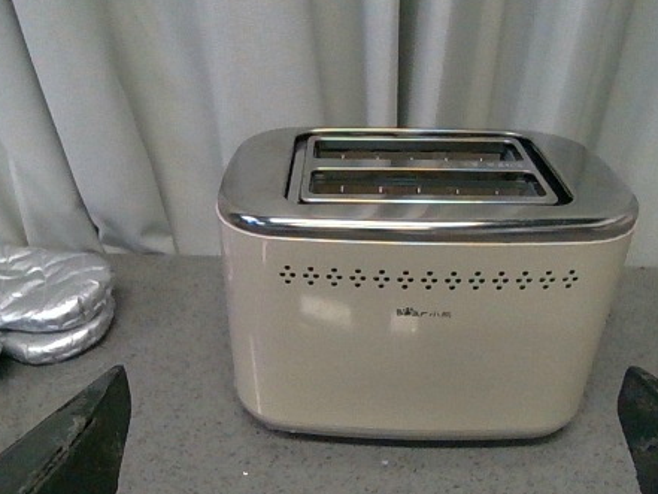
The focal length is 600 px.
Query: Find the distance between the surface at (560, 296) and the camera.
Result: 13.7 inches
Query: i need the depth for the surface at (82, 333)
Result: 19.2 inches
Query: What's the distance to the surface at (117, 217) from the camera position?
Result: 23.5 inches
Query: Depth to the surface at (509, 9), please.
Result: 21.8 inches
